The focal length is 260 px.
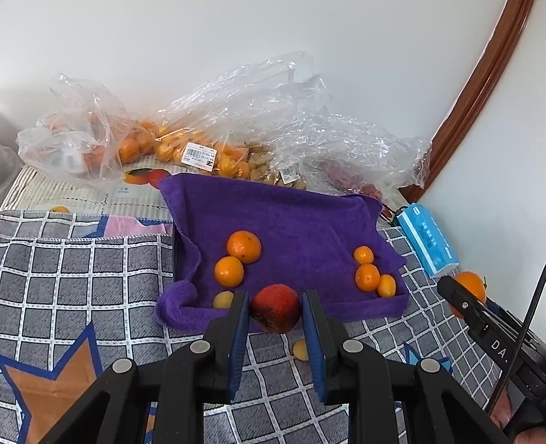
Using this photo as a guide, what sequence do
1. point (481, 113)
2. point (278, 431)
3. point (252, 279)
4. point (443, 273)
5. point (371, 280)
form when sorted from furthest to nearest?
1. point (481, 113)
2. point (443, 273)
3. point (371, 280)
4. point (252, 279)
5. point (278, 431)

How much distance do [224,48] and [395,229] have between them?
1.582 feet

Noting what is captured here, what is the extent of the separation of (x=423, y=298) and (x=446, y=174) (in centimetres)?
45.2

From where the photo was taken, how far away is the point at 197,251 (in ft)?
0.92

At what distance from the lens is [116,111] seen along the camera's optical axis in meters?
0.26

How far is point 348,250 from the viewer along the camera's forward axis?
0.40 m

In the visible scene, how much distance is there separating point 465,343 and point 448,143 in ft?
1.81

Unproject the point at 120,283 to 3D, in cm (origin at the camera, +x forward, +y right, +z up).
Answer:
(23.7, -16.4, -6.4)

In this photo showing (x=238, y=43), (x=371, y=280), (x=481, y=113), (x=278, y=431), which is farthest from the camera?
(x=481, y=113)

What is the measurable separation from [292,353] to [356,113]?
510 millimetres

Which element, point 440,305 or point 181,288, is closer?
point 181,288

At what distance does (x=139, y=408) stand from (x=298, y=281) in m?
0.28

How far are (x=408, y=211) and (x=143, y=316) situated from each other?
0.52m

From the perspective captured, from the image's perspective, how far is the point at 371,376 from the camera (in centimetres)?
6.0

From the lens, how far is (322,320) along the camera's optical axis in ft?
0.30

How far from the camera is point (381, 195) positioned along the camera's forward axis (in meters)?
0.55

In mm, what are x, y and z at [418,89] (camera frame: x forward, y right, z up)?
(510, 362, 334)

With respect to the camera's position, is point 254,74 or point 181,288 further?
point 254,74

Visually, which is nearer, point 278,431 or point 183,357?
point 183,357

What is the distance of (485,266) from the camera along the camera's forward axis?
1.676 ft

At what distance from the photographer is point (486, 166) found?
20.18 inches

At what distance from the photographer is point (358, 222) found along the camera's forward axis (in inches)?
17.56

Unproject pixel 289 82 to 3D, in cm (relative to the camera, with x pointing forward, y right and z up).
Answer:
(36.0, 2.5, 21.7)
